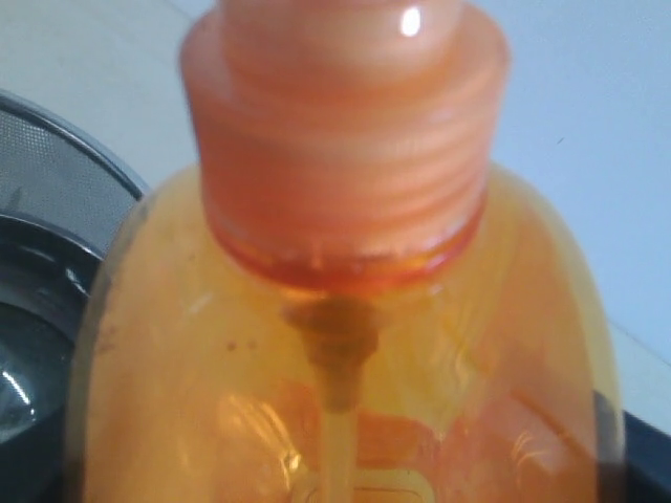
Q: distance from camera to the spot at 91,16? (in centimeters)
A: Its depth is about 32.2 cm.
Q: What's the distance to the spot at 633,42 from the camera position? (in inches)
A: Estimated at 12.0 in.
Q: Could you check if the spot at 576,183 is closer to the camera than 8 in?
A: no
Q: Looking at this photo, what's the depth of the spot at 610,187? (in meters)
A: It's roughly 0.351 m from the lens.
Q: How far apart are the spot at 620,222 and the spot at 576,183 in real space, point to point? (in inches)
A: Roughly 1.6 in.
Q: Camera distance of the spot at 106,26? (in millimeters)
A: 322 mm from the camera.
